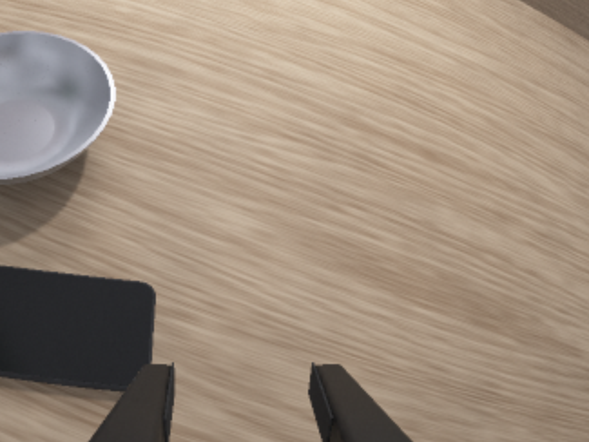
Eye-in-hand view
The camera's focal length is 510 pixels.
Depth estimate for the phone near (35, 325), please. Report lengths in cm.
Approximately 25.8 centimeters.
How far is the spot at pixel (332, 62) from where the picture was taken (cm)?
Approximately 49.4 centimeters.
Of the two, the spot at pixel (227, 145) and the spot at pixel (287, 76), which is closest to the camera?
The spot at pixel (227, 145).
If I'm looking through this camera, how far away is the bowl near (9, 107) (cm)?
Approximately 33.9 centimeters.
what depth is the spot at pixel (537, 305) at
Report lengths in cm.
Approximately 40.1 centimeters.
